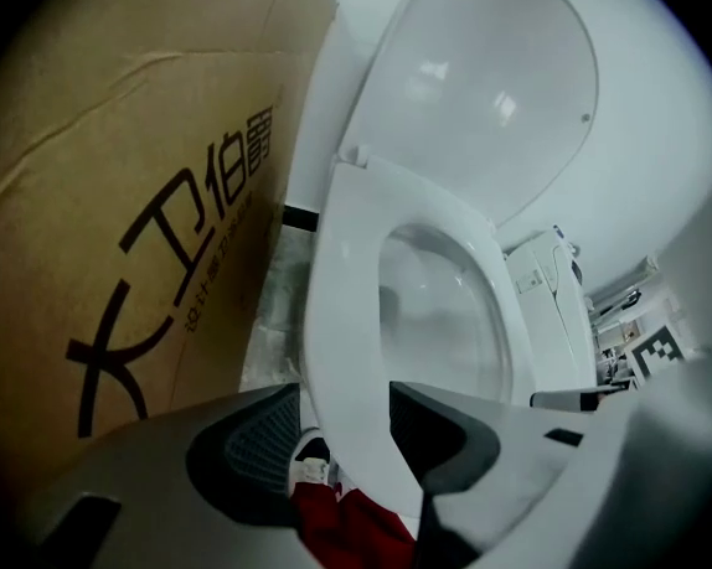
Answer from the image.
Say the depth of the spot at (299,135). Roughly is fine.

~410 mm

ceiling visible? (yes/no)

no

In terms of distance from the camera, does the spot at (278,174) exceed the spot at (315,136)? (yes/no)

no

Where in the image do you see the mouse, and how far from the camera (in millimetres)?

not found

